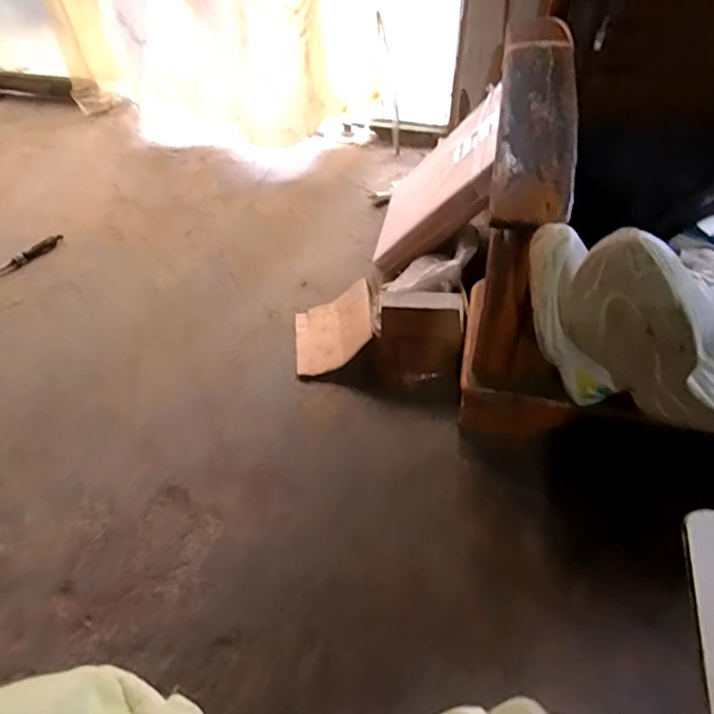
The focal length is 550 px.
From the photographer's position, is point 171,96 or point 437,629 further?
point 171,96

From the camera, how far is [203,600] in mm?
826

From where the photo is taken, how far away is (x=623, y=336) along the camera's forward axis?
0.499 meters

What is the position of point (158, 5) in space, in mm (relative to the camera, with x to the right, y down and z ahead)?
(-504, -891, 1402)

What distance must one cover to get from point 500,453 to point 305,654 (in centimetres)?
45.0

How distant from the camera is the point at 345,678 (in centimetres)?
75.1

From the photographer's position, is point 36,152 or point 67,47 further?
point 67,47

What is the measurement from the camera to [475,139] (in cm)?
110.0

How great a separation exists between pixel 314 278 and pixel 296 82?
1.699 feet

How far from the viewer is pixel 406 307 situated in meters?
0.982

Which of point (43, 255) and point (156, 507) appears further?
point (43, 255)

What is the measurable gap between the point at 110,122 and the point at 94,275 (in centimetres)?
76.7

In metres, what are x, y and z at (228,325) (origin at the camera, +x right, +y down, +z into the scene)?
(-0.269, -0.066, 1.158)

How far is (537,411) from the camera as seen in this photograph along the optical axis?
95.5cm

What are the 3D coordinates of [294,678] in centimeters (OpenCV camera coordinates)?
(-8.6, 44.0, 75.6)

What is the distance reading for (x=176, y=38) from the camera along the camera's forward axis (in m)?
1.448

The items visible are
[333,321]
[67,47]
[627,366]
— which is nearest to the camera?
[627,366]

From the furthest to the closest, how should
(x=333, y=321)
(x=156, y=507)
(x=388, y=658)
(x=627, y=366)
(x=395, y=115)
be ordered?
(x=395, y=115) → (x=333, y=321) → (x=156, y=507) → (x=388, y=658) → (x=627, y=366)

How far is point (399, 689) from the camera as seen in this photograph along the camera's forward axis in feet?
2.383

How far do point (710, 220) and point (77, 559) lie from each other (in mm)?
1050

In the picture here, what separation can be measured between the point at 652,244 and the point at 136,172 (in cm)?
141.7

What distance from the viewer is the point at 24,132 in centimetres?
163.9

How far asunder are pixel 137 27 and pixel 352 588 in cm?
148.3
